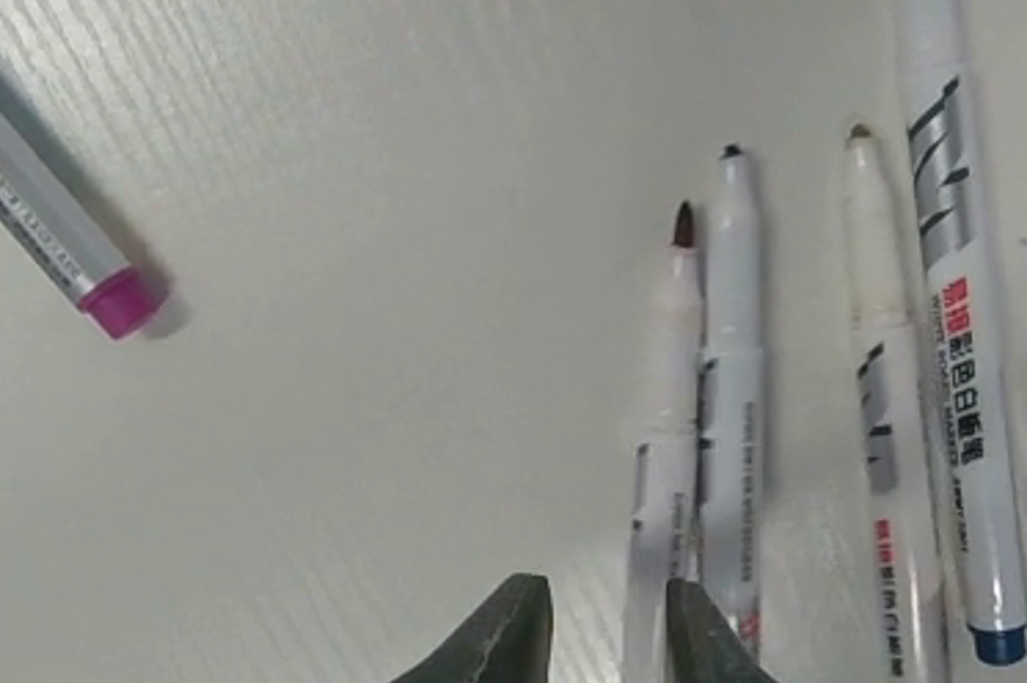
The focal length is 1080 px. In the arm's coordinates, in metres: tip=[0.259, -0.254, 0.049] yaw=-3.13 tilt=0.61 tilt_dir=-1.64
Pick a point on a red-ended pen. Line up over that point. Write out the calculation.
Red-ended pen: pixel (659, 519)
Spot straight below the gripper: (649, 527)
Error right in the picture: about 0.001 m
Error up in the picture: about 0.001 m
Picture right, in the arm's axes = (cos(yaw), sin(yaw)) = (cos(-3.13), sin(-3.13)) = (-1.000, -0.012)
Picture up, in the arm's axes = (-sin(yaw), cos(yaw)) = (0.012, -1.000)
Move = error right * picture right + error up * picture up = 0.001 * (-1.000, -0.012) + 0.001 * (0.012, -1.000) = (-0.001, -0.001) m
New position = tip + move = (0.259, -0.254) + (-0.001, -0.001) = (0.258, -0.255) m
Length of the move = sqrt((-0.001)^2 + (-0.001)^2) = 0.001 m
Already lined up (within 0.02 m)? 0.001 < 0.02, so yes
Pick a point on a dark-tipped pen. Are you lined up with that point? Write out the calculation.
Dark-tipped pen: pixel (733, 367)
Spot straight below the gripper: (649, 527)
Error right in the picture: about 0.013 m
Error up in the picture: about 0.027 m
Picture right, in the arm's axes = (cos(yaw), sin(yaw)) = (cos(-3.13), sin(-3.13)) = (-1.000, -0.012)
Picture up, in the arm's axes = (-sin(yaw), cos(yaw)) = (0.012, -1.000)
Move = error right * picture right + error up * picture up = 0.013 * (-1.000, -0.012) + 0.027 * (0.012, -1.000) = (-0.013, -0.027) m
New position = tip + move = (0.259, -0.254) + (-0.013, -0.027) = (0.246, -0.281) m
Length of the move = sqrt((-0.013)^2 + (-0.027)^2) = 0.030 m
Lined up (within 0.02 m)? 0.030 >= 0.02, so no
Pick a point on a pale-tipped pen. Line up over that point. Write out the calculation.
Pale-tipped pen: pixel (887, 450)
Spot straight below the gripper: (649, 527)
Error right in the picture: about 0.039 m
Error up in the picture: about 0.014 m
Picture right, in the arm's axes = (cos(yaw), sin(yaw)) = (cos(-3.13), sin(-3.13)) = (-1.000, -0.012)
Picture up, in the arm's axes = (-sin(yaw), cos(yaw)) = (0.012, -1.000)
Move = error right * picture right + error up * picture up = 0.039 * (-1.000, -0.012) + 0.014 * (0.012, -1.000) = (-0.039, -0.014) m
New position = tip + move = (0.259, -0.254) + (-0.039, -0.014) = (0.220, -0.268) m
Length of the move = sqrt((-0.039)^2 + (-0.014)^2) = 0.041 m
Already lined up (within 0.02 m)? 0.041 >= 0.02, so no
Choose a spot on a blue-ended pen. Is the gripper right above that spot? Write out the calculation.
Blue-ended pen: pixel (954, 329)
Spot straight below the gripper: (649, 527)
Error right in the picture: about 0.049 m
Error up in the picture: about 0.033 m
Picture right, in the arm's axes = (cos(yaw), sin(yaw)) = (cos(-3.13), sin(-3.13)) = (-1.000, -0.012)
Picture up, in the arm's axes = (-sin(yaw), cos(yaw)) = (0.012, -1.000)
Move = error right * picture right + error up * picture up = 0.049 * (-1.000, -0.012) + 0.033 * (0.012, -1.000) = (-0.049, -0.034) m
New position = tip + move = (0.259, -0.254) + (-0.049, -0.034) = (0.210, -0.288) m
Length of the move = sqrt((-0.049)^2 + (-0.034)^2) = 0.060 m
Lined up (within 0.02 m)? 0.060 >= 0.02, so no
